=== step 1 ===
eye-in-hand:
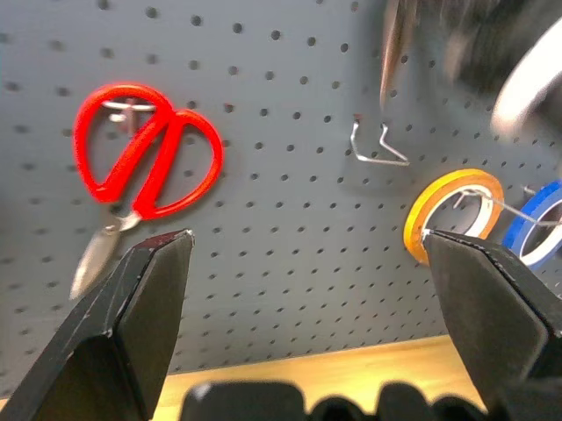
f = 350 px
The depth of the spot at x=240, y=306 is 12.6 inches.
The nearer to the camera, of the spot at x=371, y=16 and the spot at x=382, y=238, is the spot at x=371, y=16.
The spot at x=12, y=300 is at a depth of 10.3 inches.
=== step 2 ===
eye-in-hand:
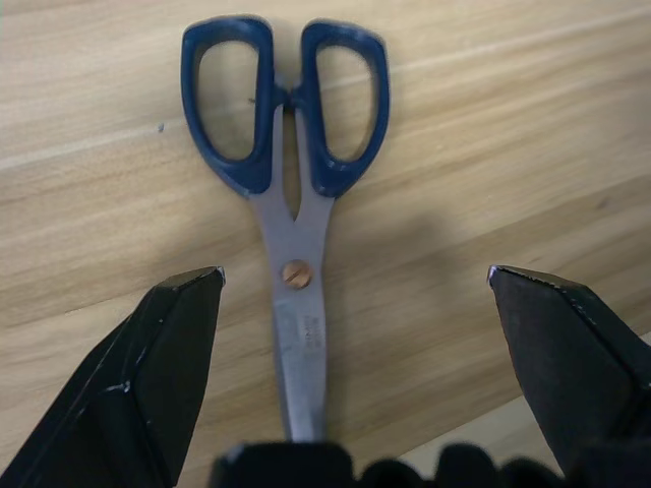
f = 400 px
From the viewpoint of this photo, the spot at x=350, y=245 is 5.7 inches away.
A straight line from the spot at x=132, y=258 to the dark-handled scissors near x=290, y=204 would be 2.2 inches long.
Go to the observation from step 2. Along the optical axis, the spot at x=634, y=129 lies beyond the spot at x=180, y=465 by 4.0 inches.
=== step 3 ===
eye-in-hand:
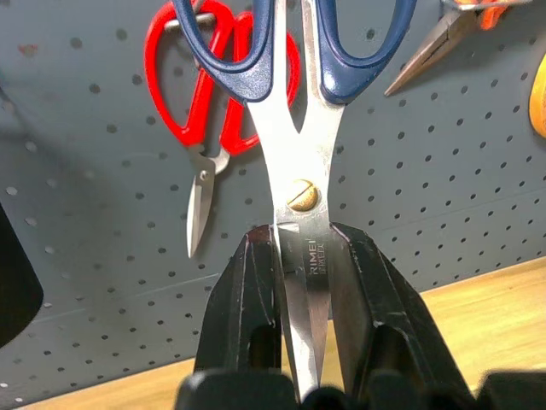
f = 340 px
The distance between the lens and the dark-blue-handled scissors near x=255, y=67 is 3.7 inches.
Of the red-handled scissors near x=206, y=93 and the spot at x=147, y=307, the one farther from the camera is the spot at x=147, y=307.
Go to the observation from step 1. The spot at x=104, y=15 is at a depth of 7.2 inches.
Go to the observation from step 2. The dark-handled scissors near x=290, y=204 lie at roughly 5.7 inches from the camera.
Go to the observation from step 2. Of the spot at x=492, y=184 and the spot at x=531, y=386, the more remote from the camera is the spot at x=492, y=184.
